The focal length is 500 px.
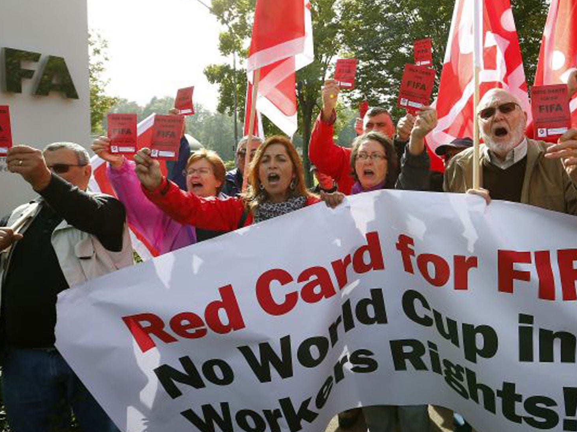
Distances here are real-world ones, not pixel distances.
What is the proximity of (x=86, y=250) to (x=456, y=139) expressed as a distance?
270cm

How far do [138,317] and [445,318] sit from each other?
143 cm

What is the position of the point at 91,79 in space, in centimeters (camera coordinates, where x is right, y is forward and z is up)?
(-1223, 3134, 855)

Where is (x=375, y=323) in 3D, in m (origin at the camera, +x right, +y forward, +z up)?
(0.43, 2.47, -0.53)

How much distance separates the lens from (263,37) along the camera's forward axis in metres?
3.37

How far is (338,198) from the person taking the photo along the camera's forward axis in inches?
97.3

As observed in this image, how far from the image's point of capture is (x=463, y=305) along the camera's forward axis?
226 cm

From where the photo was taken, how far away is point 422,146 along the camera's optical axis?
2.76 metres

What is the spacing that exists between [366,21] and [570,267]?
2186 centimetres

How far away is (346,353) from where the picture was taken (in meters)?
2.53

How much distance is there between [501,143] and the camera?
8.41 ft

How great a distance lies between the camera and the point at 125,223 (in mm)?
2680

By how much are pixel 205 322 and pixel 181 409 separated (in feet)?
1.44

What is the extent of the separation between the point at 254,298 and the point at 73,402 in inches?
43.7

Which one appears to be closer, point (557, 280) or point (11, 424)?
point (557, 280)

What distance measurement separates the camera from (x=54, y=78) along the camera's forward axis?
366 inches

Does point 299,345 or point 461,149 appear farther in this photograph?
point 461,149

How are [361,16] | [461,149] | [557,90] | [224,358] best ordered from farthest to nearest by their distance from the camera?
[361,16] > [461,149] > [224,358] > [557,90]

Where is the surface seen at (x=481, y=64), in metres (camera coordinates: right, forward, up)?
(1.02, 2.57, 0.80)

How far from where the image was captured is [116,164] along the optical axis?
9.61ft

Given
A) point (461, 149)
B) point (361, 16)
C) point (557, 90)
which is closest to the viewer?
point (557, 90)

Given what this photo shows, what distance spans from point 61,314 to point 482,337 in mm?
1905

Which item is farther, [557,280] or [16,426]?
[16,426]
